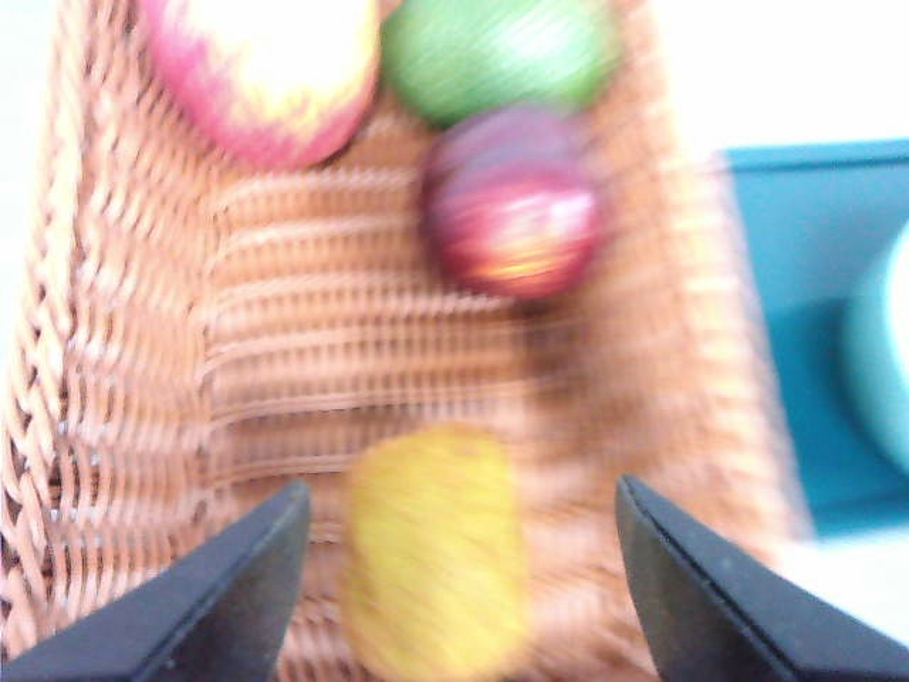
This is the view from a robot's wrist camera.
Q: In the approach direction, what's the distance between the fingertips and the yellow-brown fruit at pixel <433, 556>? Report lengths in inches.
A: 1.2 inches
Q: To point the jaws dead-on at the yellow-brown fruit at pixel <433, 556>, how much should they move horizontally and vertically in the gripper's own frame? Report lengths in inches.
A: left by 0.4 inches, down by 1.5 inches
